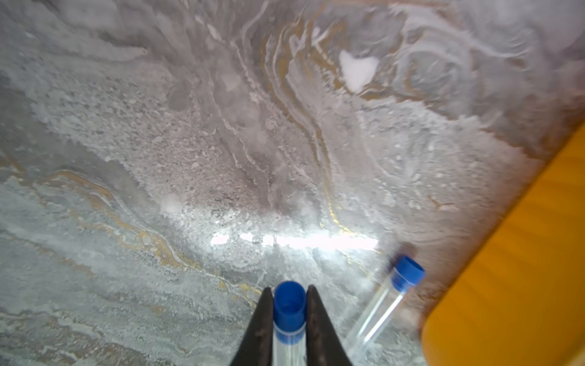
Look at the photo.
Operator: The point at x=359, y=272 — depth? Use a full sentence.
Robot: Relative to the camera, the point at x=359, y=272 sits at a depth of 145 mm.
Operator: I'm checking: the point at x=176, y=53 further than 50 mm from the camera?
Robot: yes
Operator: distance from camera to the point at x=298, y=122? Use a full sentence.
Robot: The point at x=298, y=122 appears at a camera distance of 114 mm.
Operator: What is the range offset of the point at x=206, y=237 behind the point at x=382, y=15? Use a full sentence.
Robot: The offset in depth of the point at x=206, y=237 relative to the point at x=382, y=15 is 25 mm.
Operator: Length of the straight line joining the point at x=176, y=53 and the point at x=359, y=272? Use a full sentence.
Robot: The 3D distance between the point at x=176, y=53 and the point at x=359, y=272 comes to 165 mm.
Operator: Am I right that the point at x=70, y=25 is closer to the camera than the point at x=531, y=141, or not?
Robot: yes
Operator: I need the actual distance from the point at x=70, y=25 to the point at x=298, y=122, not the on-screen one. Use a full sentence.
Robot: The direct distance between the point at x=70, y=25 and the point at x=298, y=122 works out to 114 mm.
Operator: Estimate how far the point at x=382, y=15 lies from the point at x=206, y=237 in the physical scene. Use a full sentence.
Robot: Measured in 3D, the distance from the point at x=206, y=237 to the point at x=382, y=15 is 151 mm.
